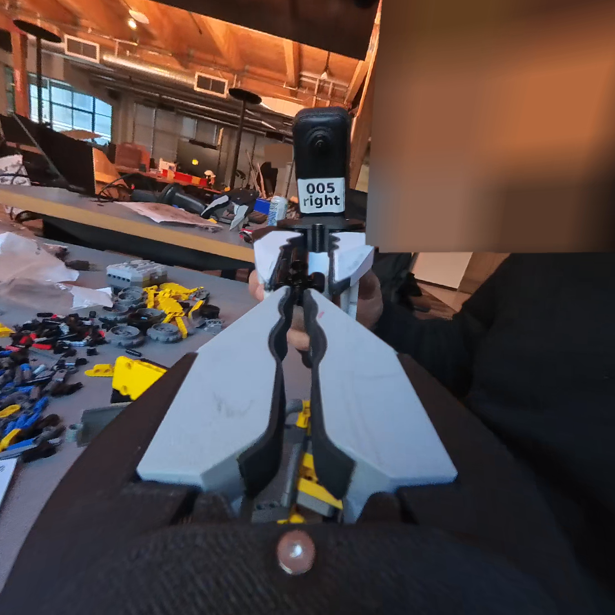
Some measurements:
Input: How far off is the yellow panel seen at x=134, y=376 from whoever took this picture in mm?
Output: 211 mm
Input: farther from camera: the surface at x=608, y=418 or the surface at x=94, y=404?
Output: the surface at x=94, y=404
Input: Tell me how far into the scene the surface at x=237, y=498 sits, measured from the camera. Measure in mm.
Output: 69 mm
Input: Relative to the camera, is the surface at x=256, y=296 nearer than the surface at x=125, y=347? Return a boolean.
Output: true
